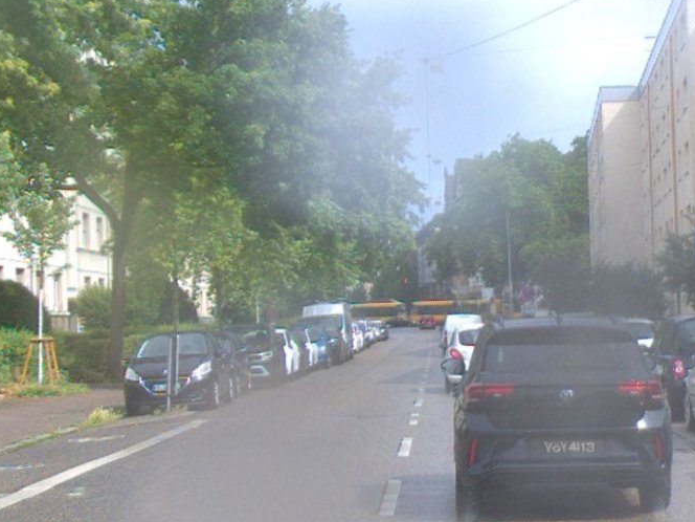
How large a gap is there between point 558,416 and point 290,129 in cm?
3175

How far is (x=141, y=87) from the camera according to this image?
48844mm

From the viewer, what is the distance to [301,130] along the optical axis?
43987mm

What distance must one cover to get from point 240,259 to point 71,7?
53685mm

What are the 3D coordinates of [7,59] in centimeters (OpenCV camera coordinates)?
(-387, -220, 2031)

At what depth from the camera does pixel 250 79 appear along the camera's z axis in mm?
43195

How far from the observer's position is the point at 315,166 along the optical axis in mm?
45227

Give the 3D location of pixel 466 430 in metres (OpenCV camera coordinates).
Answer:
(0.90, 1.23, 12.82)

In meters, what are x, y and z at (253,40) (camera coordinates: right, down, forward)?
(-2.53, -5.77, 47.61)

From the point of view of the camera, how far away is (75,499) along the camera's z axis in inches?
611

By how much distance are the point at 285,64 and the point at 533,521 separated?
1318 inches

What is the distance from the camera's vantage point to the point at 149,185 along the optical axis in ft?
152

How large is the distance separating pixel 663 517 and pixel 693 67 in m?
63.7

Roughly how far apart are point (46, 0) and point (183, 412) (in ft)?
35.3

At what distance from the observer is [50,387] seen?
40409 millimetres

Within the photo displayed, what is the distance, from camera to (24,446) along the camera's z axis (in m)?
25.0

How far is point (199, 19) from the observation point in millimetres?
46186
